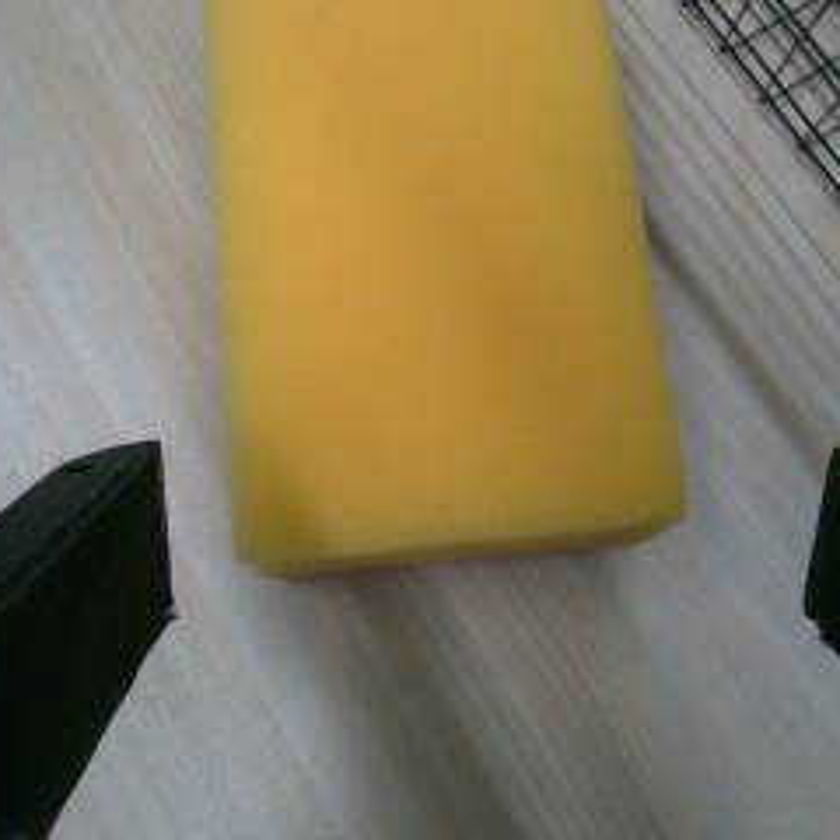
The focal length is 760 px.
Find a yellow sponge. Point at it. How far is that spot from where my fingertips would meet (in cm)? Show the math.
Where the fingertips would meet: at (471, 463), depth ≈ 11.2 cm
Yellow sponge: at (442, 285), depth ≈ 12.0 cm
Forward = object depth - fingertip depth = 12.0 - 11.2 = 0.8 cm
Right of the fingertips ≈ -0.4 cm
Down from the fingertips ≈ -2.8 cm
Distance = √(forward² + right² + down²) = √(0.8² + (-0.4)² + (-2.8)²) = 2.9 cm
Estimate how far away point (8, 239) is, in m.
0.154
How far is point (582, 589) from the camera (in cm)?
14.1
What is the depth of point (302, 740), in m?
0.136
